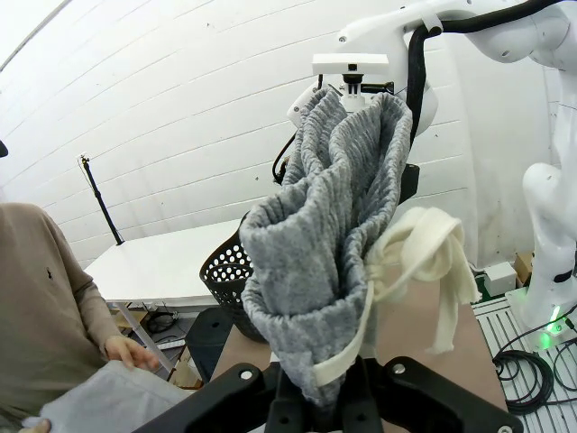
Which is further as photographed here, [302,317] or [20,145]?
[20,145]

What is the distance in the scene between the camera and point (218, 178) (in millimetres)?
1811

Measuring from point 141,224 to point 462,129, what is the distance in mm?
2021

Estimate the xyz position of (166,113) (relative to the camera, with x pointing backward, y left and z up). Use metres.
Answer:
(-1.703, 0.693, 0.609)

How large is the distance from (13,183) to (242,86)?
2.26 metres

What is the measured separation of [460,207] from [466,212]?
1.94 inches

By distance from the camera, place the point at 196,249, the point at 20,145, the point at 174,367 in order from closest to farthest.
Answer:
the point at 196,249, the point at 174,367, the point at 20,145

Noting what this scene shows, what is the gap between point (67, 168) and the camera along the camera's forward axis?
1.96 meters

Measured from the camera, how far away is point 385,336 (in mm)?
644

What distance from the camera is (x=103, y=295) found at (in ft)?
3.85

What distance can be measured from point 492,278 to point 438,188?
560 millimetres

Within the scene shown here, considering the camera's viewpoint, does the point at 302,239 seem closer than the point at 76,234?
Yes

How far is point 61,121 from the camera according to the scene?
5.917 feet

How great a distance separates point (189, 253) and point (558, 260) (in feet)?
4.16

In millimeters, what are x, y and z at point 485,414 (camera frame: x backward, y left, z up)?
(-65, -53, -52)

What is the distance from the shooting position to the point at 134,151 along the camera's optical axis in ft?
5.99

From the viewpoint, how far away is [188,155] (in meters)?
1.79

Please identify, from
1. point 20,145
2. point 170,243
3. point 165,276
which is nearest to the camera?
point 165,276

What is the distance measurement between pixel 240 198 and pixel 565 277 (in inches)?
62.96

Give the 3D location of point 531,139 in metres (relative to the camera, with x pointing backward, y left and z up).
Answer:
(-1.389, -1.334, 0.442)

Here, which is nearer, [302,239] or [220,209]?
[302,239]

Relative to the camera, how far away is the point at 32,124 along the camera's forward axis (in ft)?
6.04

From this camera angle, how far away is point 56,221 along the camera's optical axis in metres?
2.18
